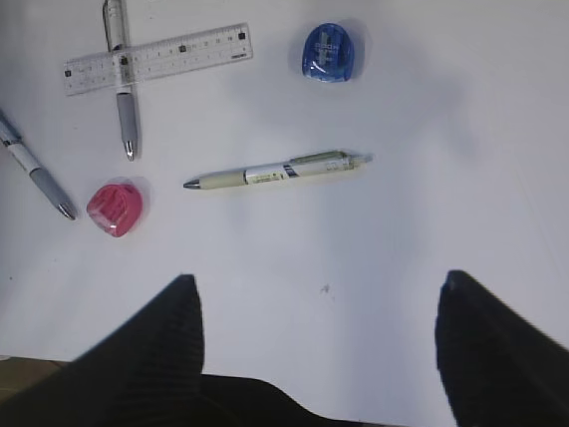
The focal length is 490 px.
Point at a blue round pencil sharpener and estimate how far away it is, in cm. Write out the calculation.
Pixel: (329, 50)
Edge pixels: (325, 81), (332, 23)
Size in the image = sqrt((332 - 325)^2 + (81 - 23)^2) = 58 px
True size ≈ 4.2 cm
Depth = focal length * true size / size in the image = 490 * 4.2 / 58 = 35.5 cm
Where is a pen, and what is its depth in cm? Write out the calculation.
Pixel: (331, 162)
Edge pixels: (184, 183), (369, 156)
Size in the image = sqrt((369 - 184)^2 + (183 - 156)^2) = 187 px
True size ≈ 15.0 cm
Depth = focal length * true size / size in the image = 490 * 15.0 / 187 = 39.3 cm
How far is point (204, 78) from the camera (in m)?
0.397
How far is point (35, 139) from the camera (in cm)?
43.4
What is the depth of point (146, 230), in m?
0.409
